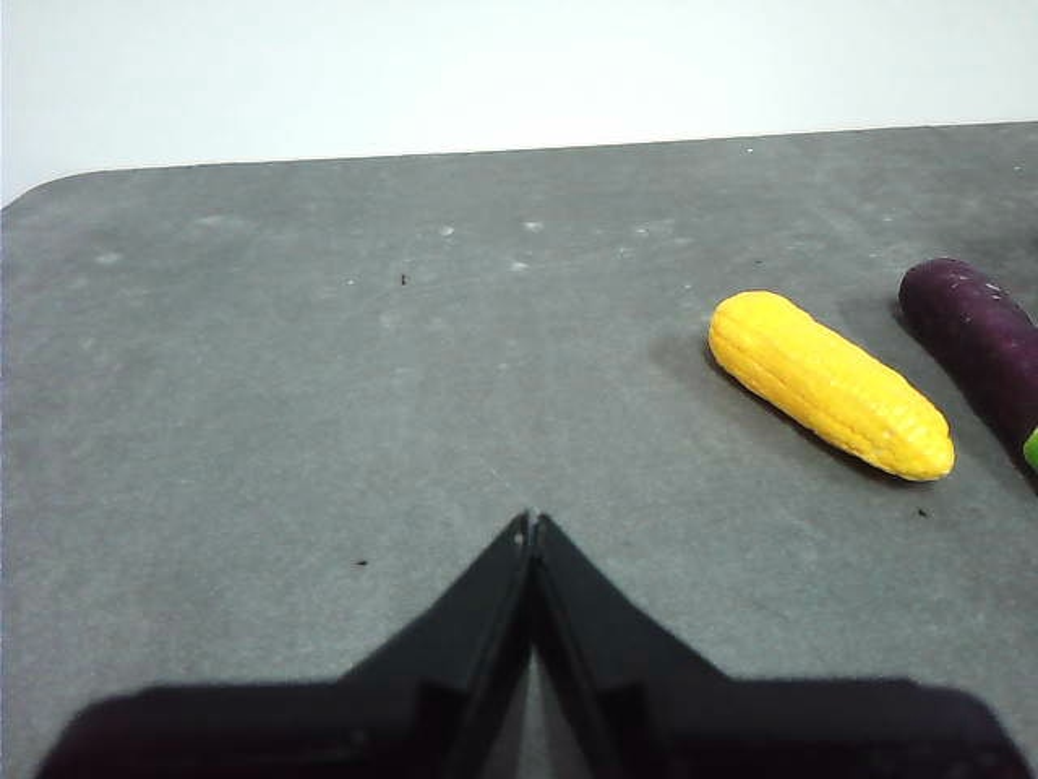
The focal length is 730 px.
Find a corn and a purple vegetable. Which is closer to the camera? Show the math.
Corn: at (829, 385), depth ~ 31.4 cm
Purple vegetable: at (978, 331), depth ~ 35.1 cm
Depths: 31.4 < 35.1
Answer: corn
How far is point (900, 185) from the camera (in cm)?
59.2
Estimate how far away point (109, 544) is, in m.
0.285
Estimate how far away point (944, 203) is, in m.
0.559
